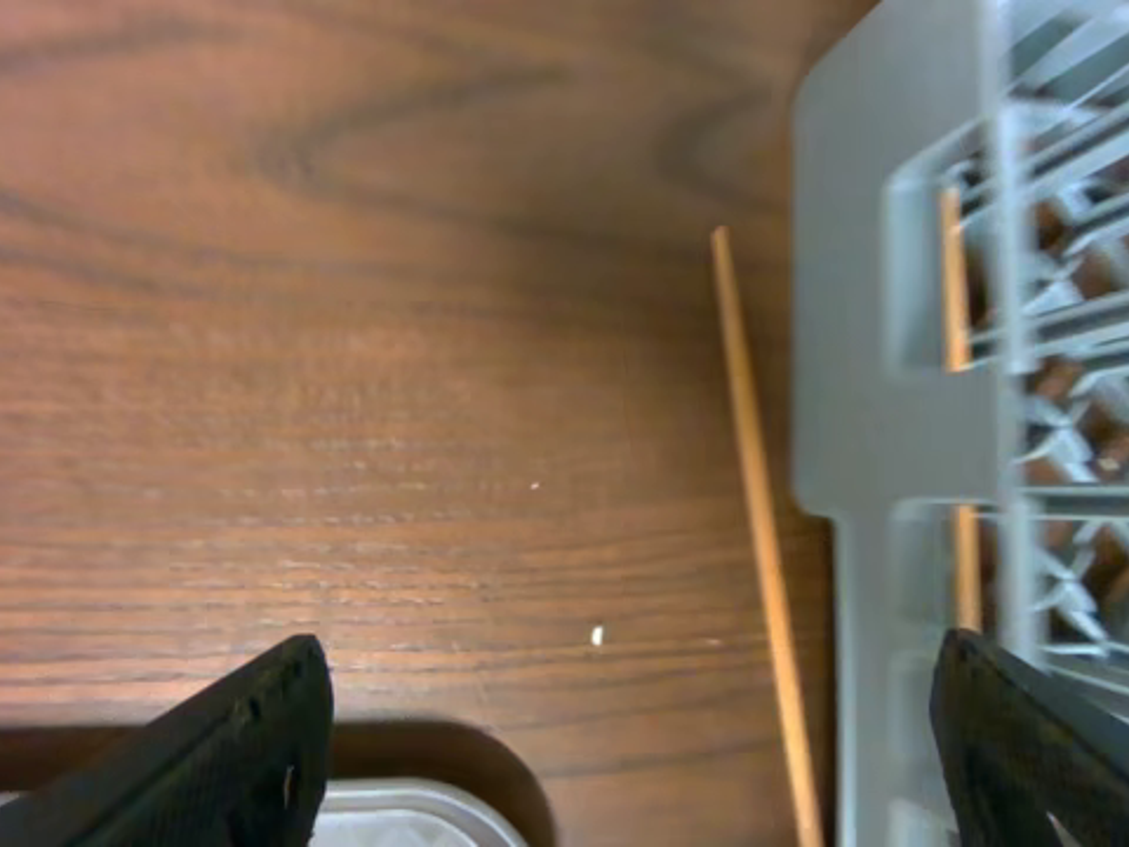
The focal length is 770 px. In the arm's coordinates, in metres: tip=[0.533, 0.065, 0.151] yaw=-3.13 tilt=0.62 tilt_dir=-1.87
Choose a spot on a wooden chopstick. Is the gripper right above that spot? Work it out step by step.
Wooden chopstick: at (732, 328)
Where the gripper would land: (512, 601)
Gap right in the image: about 0.074 m
Gap up in the image: about 0.094 m
Image right, in the arm's axes = (cos(yaw), sin(yaw)) = (cos(-3.13), sin(-3.13)) = (-1.000, -0.012)
Image up, in the arm's axes = (-sin(yaw), cos(yaw)) = (0.012, -1.000)
Move = gap right * image right + gap up * image up = 0.074 * (-1.000, -0.012) + 0.094 * (0.012, -1.000) = (-0.073, -0.095) m
Target = tip + move = (0.533, 0.065) + (-0.073, -0.095) = (0.460, -0.030) m
Distance to move = sqrt((-0.073)^2 + (-0.095)^2) = 0.120 m
Lined up (within 0.02 m)? 0.120 >= 0.02, so no
